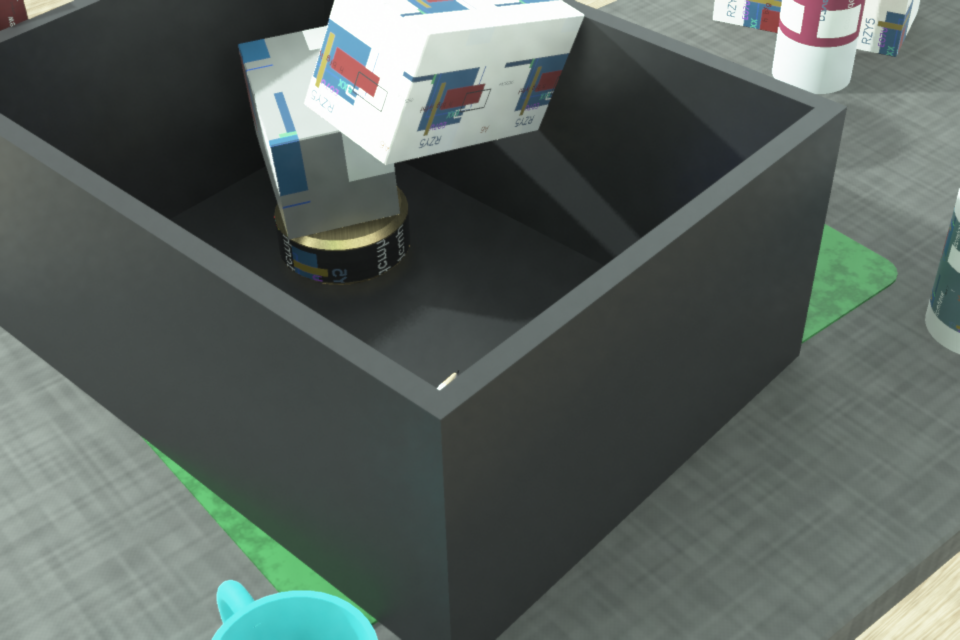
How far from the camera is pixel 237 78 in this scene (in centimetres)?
87.8

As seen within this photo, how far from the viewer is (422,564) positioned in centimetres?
57.5

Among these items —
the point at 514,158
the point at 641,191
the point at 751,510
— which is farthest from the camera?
the point at 514,158

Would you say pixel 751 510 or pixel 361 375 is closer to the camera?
pixel 361 375

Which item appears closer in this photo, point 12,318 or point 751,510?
point 751,510

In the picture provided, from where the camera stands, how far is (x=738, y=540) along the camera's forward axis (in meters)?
0.68

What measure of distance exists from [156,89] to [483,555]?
16.08 inches

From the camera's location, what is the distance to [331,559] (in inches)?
25.20

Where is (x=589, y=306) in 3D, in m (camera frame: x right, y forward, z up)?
(0.046, 0.554, 0.006)

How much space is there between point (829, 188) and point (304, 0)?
0.39 m

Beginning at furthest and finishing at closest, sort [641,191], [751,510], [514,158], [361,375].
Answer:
[514,158] > [641,191] > [751,510] > [361,375]

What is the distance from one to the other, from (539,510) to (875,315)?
311mm

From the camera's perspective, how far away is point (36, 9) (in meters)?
2.92

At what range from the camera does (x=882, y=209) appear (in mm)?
893

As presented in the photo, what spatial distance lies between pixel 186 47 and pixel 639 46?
294 mm

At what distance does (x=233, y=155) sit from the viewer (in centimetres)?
90.6

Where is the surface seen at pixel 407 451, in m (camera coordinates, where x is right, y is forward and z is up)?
(-0.029, 0.533, -0.053)

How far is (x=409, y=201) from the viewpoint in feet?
2.95

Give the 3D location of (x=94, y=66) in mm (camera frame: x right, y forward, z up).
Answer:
(-230, 788, 151)

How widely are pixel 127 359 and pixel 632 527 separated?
278 mm

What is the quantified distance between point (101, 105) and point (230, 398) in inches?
10.58

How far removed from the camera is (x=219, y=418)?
64.8cm
